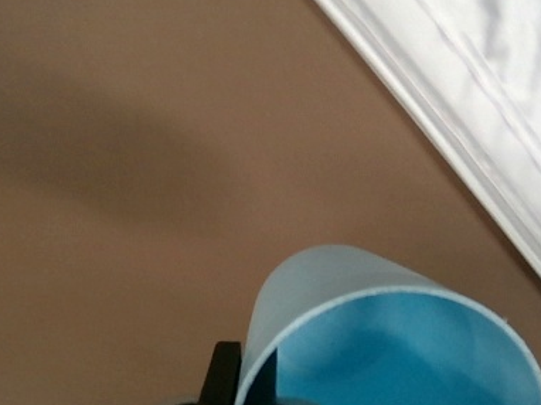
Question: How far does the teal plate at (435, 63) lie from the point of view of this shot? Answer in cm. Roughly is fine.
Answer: Not visible.

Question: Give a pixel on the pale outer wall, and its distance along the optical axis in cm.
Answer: (312, 285), 15 cm

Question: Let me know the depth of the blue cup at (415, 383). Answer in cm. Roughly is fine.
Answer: Around 20 cm.

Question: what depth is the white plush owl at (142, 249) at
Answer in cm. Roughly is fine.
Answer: White plush owl not found.

